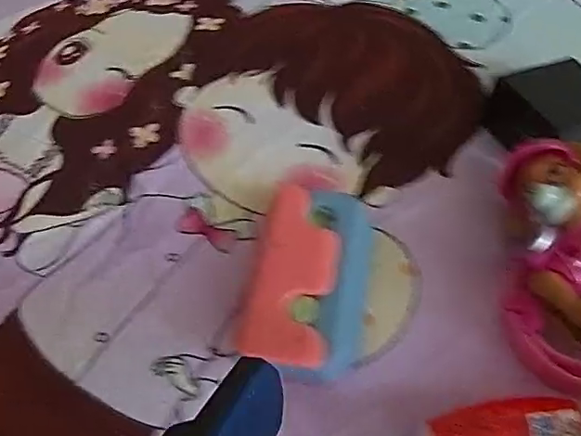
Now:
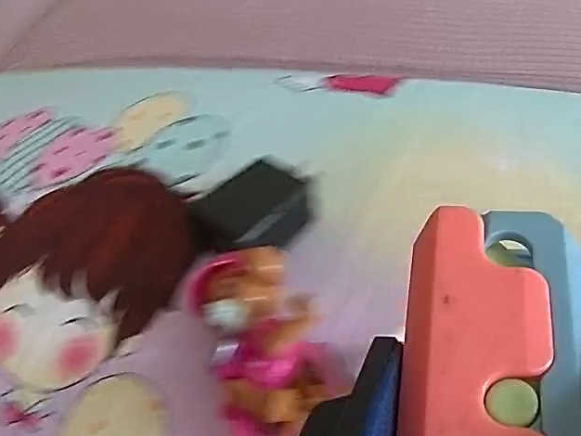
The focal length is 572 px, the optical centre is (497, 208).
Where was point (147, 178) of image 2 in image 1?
[424, 30]
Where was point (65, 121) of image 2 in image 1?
out of view
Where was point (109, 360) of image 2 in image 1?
[351, 203]
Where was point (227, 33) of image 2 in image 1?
out of view
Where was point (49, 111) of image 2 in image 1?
out of view
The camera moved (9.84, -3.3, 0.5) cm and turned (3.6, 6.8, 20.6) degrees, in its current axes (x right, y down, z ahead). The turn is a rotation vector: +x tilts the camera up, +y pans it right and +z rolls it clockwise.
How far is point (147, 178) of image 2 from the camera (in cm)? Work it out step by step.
Match in image 1: (424, 30)
Lens distortion: too large to triangulate
Depth ≈ 28.6 cm
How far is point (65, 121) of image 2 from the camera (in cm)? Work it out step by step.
Match in image 1: out of view, so can't triangulate
Depth ≈ 32.1 cm
